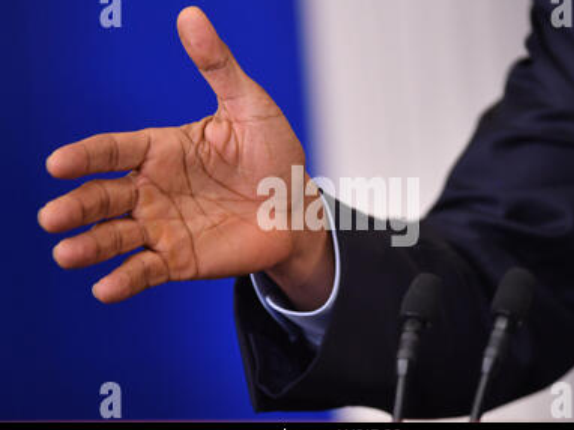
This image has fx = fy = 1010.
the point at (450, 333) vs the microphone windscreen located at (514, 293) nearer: The microphone windscreen located at (514, 293).
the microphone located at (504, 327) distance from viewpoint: 64.7 cm.
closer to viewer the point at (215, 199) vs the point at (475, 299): The point at (215, 199).
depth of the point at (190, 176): 70.8 cm.
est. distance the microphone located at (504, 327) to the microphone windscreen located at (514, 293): 2.3 cm.
